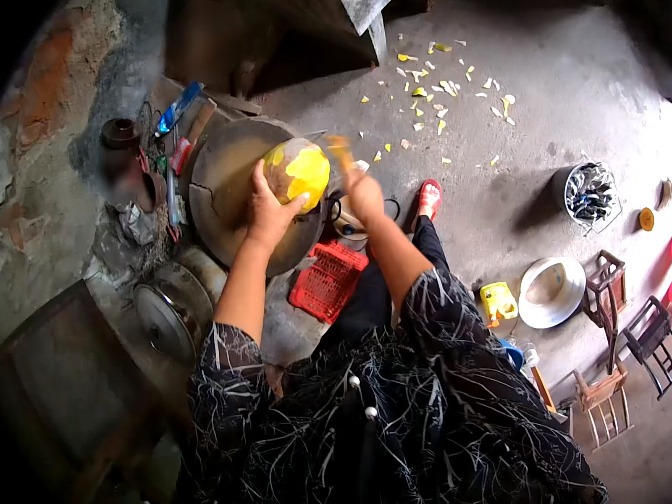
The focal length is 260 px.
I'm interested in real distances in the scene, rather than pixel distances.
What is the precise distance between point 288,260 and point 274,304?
31.17 inches

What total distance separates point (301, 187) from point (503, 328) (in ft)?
4.49

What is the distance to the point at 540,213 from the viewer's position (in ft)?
3.05

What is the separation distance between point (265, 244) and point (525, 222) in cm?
116.5

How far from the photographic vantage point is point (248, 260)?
1.165 ft

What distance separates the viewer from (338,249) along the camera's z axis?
4.018 feet

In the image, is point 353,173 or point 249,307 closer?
point 249,307

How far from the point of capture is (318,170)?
0.41 metres

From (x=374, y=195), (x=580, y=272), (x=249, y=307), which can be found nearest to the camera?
(x=249, y=307)

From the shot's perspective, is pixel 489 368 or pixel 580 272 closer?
pixel 489 368

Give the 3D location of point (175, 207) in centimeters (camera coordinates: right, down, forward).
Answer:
(-46.4, -12.8, 63.2)

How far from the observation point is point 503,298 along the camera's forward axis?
98.2 centimetres

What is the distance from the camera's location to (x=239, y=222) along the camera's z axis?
0.55 metres

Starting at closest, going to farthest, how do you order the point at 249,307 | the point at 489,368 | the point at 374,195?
the point at 489,368 < the point at 249,307 < the point at 374,195

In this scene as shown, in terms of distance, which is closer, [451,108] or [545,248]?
[451,108]

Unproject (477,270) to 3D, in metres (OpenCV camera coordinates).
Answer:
(0.684, 0.087, 1.126)

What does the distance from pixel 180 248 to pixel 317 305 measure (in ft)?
2.88

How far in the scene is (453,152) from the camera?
3.161 ft

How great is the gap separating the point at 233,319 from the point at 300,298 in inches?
40.48

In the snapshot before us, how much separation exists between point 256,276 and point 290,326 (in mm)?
906

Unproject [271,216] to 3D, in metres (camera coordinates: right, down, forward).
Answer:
(-0.097, -0.052, 0.378)

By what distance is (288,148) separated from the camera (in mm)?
392

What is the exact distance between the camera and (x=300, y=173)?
387 mm
